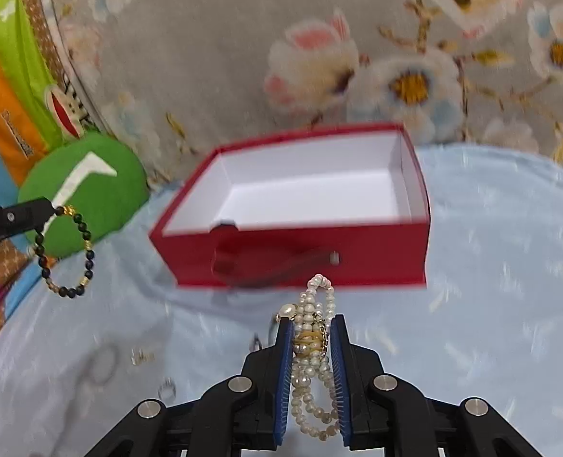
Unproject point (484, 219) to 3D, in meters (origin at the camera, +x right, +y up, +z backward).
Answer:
(0.292, 0.020, -0.361)

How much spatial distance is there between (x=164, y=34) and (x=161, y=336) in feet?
1.707

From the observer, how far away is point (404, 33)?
375 millimetres

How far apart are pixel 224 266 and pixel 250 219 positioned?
0.160m

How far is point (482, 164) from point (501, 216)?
0.122 meters

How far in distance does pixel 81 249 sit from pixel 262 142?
49.0cm

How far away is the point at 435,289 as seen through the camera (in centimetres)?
29.0

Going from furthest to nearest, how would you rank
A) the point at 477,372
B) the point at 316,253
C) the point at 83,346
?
the point at 83,346 → the point at 316,253 → the point at 477,372

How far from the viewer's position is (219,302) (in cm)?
35.0

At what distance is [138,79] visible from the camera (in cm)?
52.8

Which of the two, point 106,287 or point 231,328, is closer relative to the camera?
point 231,328

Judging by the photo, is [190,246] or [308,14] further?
[308,14]

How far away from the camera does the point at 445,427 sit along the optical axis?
0.053m

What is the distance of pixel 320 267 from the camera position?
0.312m

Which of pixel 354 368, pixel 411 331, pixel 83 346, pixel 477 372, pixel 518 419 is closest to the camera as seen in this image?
pixel 354 368

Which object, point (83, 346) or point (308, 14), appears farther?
point (308, 14)

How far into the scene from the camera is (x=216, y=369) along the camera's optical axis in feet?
0.874

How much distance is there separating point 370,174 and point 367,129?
0.262ft

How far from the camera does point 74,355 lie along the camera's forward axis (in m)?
0.313

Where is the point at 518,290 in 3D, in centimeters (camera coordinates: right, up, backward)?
(26.4, -6.4, -25.1)

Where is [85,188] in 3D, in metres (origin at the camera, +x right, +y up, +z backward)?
(-0.471, 0.104, -0.599)

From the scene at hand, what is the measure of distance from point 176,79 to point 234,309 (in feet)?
1.511

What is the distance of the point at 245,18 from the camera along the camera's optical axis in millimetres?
410
